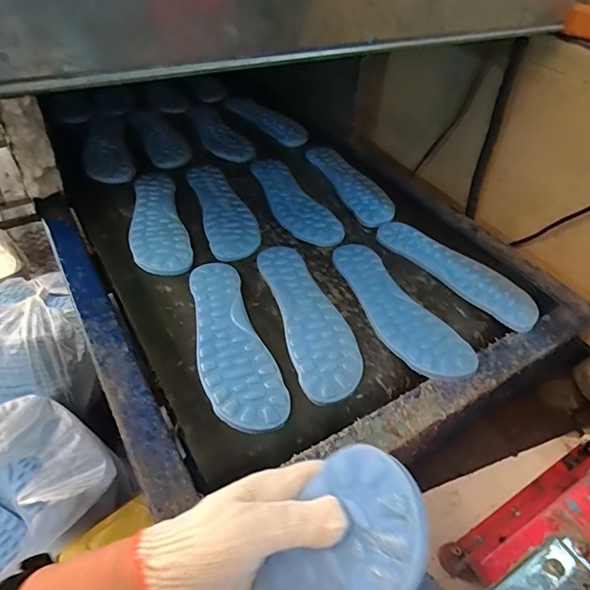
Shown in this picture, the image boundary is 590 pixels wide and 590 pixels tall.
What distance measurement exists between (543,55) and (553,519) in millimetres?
539

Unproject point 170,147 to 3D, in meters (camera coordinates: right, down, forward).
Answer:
(-0.229, -0.272, 0.812)

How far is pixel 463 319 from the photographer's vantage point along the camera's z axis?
56.9 cm

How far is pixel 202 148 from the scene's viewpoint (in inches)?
32.44

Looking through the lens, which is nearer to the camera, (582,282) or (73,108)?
(582,282)

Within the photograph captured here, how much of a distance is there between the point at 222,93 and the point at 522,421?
2.578 ft

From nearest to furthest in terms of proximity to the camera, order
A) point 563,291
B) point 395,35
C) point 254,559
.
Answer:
1. point 254,559
2. point 395,35
3. point 563,291

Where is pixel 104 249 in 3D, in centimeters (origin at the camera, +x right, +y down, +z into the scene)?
(-26.6, -6.3, 61.4)

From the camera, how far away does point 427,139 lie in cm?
74.8

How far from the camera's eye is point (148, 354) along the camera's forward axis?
49.3 centimetres

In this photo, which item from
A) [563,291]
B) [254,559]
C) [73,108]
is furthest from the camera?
[73,108]

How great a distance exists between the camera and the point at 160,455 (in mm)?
415

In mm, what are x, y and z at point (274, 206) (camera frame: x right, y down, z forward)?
(-32, -141, 700)

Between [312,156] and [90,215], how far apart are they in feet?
1.320

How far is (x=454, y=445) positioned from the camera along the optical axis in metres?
0.552

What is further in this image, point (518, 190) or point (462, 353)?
point (518, 190)

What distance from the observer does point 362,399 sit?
1.605 feet

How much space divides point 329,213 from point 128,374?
0.383 m

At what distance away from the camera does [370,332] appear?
0.540m

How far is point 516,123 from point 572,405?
404 mm

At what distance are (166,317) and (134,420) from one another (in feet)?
0.450

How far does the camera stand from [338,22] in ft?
1.252

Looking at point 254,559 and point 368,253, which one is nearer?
point 254,559
